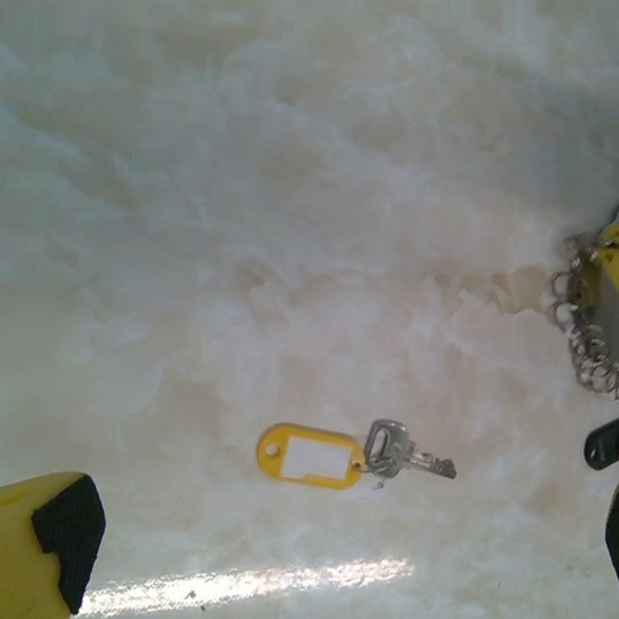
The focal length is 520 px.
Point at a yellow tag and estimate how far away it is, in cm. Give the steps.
Location: (295, 454)
Endpoints: (305, 484), (315, 429)
Span in the image = sqrt((315 - 305)^2 + (484 - 429)^2) = 56 px
Actual span: about 2.4 cm
Distance from the camera = focal length * actual span / span in the image = 520 * 2.4 / 56 = 22.3 cm
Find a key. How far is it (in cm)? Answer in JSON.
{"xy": [391, 451], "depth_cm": 23.8}
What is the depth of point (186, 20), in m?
0.203
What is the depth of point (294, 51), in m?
0.223
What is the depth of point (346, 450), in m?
0.228
